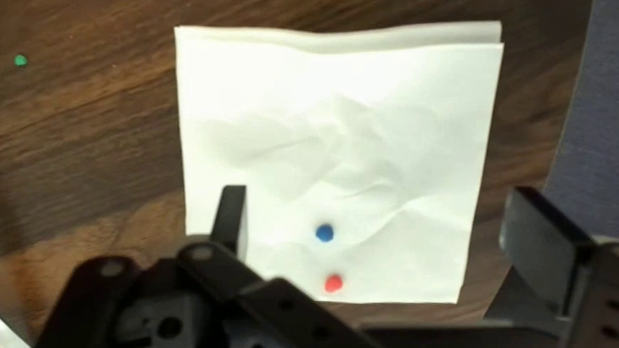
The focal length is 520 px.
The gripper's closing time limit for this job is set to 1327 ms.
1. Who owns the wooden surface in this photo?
The photo can't tell.
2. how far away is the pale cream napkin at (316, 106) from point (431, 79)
4.5cm.
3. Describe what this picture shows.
A black gripper is over a dark wooden surface with a folded white napkin, a small blue and a small red piece on the napkin, and a small green piece off to the upper left.
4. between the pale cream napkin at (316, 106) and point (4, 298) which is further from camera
Point (4, 298).
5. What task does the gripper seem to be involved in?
It seems to be handling a folded napkin or the small coloured bits around it, though the exact goal isn't clear.
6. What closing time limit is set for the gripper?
1327 ms
